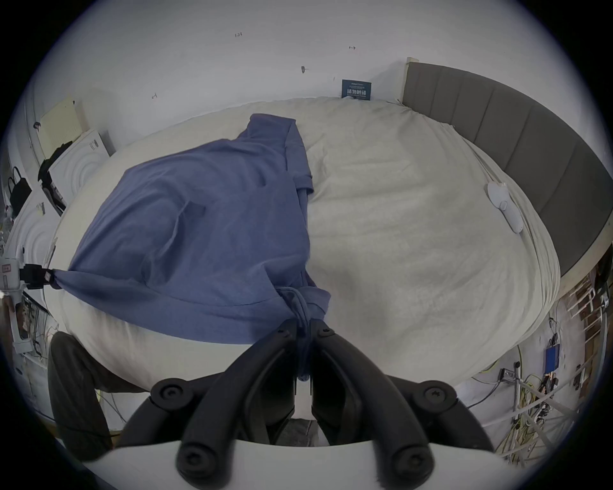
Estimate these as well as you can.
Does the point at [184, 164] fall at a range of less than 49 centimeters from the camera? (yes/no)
yes
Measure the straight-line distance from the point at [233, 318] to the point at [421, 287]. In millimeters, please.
200 millimeters
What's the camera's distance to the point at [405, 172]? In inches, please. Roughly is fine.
12 inches
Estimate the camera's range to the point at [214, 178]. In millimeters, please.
282 millimeters
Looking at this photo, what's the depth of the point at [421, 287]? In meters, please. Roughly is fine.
0.17 meters
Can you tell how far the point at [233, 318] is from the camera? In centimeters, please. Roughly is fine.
16 centimeters
